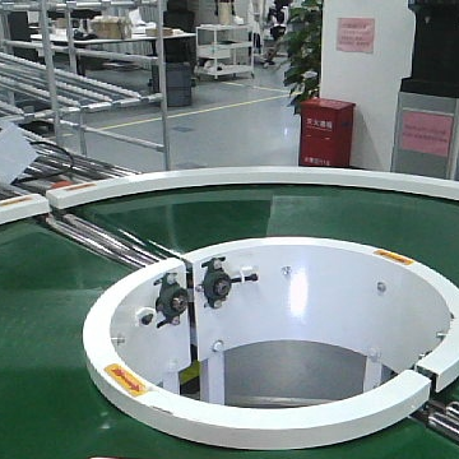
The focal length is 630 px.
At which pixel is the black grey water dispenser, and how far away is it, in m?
(448, 117), 3.274 m
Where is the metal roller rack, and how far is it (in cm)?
(50, 97), 243.8 cm
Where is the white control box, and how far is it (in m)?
(3, 152), 1.911 m
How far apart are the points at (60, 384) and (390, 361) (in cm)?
66.3
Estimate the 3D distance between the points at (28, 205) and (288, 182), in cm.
69.0
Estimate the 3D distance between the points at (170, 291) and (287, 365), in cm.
130.2
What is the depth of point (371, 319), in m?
1.278
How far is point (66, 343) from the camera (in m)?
1.002
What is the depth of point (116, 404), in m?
0.846
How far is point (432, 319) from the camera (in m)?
1.108
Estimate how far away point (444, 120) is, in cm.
325.2
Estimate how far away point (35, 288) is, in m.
1.197
